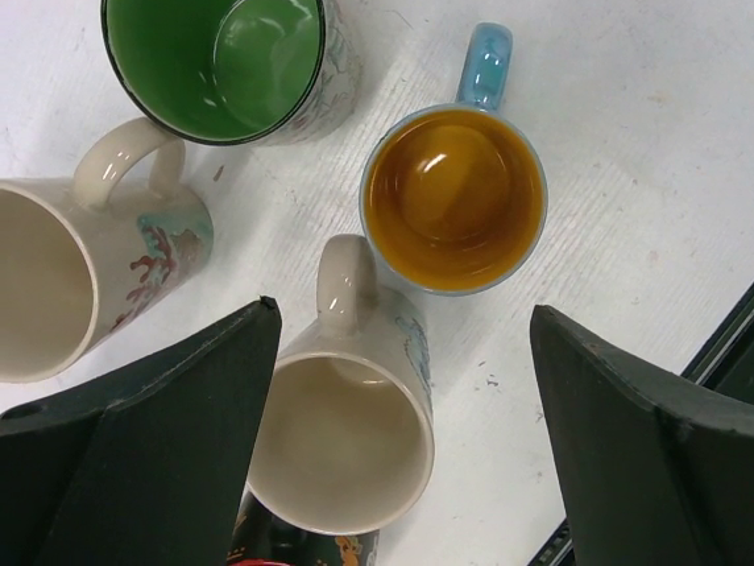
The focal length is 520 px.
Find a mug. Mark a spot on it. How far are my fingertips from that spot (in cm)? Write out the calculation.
Where the fingertips would meet: pixel (401, 315), depth ~ 14.9 cm
Mug: pixel (95, 250), depth ~ 22.6 cm
Ahead = object depth - fingertip depth = 22.6 - 14.9 = 7.7 cm
Right of the fingertips ~ -13.8 cm
Down from the fingertips ~ -1.9 cm
Total distance = sqrt(ahead**2 + right**2 + down**2) = sqrt(7.7**2 + (-13.8)**2 + (-1.9)**2) = 15.9 cm
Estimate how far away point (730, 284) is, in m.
0.345
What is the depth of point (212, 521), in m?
0.106
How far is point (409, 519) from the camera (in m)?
0.396
